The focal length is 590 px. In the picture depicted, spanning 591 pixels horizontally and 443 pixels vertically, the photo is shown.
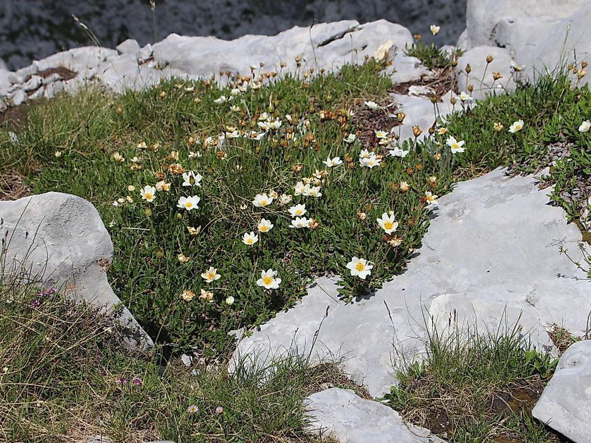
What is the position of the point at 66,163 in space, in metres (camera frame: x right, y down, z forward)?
(-2.13, -0.55, 5.43)

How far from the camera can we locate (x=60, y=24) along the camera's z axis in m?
18.6

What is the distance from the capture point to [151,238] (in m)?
4.44

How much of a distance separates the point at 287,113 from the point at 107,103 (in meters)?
2.08

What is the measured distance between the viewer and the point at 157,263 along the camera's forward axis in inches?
167

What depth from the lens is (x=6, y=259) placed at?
345 cm

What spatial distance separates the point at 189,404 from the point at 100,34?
60.3 ft

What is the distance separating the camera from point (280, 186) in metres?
4.72

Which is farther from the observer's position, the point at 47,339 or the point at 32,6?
the point at 32,6

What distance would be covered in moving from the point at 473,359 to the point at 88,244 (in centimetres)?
240

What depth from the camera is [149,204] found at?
458 centimetres

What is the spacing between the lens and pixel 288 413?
3.01m

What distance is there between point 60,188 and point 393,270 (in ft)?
9.90

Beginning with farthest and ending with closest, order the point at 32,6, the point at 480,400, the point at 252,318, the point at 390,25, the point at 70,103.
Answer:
the point at 32,6, the point at 390,25, the point at 70,103, the point at 252,318, the point at 480,400

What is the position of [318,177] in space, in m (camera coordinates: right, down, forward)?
(0.18, -0.33, 4.48)

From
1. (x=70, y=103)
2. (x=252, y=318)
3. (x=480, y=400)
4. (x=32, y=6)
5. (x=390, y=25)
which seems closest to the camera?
(x=480, y=400)

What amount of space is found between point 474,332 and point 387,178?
1670mm

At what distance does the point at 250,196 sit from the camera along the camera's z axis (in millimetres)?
4591

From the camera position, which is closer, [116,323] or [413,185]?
[116,323]

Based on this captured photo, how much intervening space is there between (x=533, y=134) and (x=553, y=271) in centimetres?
138

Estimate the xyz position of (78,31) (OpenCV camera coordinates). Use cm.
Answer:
(-702, -614, 1880)

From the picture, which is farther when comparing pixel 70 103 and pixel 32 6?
pixel 32 6

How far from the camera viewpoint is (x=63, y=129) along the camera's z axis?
5.65 metres
